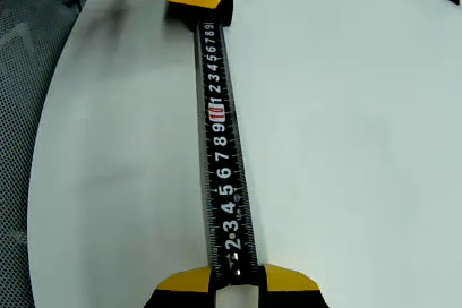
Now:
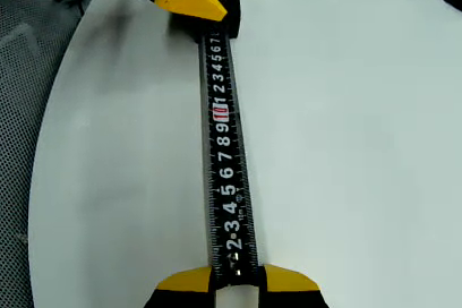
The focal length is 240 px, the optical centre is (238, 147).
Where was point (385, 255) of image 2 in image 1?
[381, 230]
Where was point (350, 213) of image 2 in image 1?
[344, 187]
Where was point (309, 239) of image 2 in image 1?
[304, 213]
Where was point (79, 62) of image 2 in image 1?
[79, 53]
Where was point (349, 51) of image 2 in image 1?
[338, 37]
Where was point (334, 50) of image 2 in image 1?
[324, 36]
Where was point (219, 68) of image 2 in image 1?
[213, 51]
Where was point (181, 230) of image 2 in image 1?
[178, 206]
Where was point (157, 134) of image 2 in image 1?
[155, 115]
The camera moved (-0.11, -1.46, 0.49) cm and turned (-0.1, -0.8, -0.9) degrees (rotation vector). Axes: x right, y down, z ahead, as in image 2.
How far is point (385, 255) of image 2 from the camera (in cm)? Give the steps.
Same point in image 1: (381, 230)
Lens distortion: too large to triangulate
Depth ≈ 12.0 cm
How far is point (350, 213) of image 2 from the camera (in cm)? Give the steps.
Same point in image 1: (344, 187)
Lens distortion: too large to triangulate
Depth ≈ 13.2 cm
